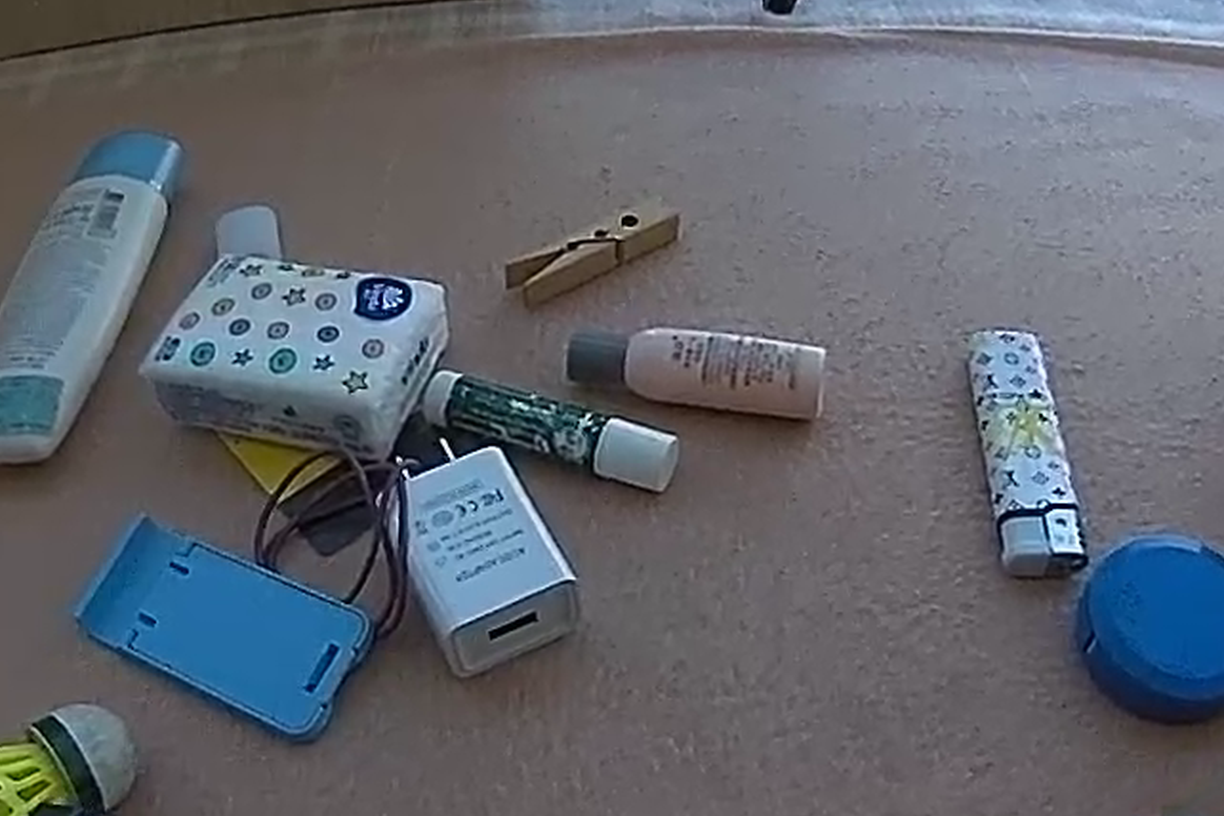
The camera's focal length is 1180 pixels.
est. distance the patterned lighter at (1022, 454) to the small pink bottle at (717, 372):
8.6cm.
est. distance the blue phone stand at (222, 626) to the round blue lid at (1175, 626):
23.8cm.
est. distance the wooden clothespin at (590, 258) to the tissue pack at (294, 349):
10.0cm.
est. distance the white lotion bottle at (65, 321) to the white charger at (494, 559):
17.2cm.
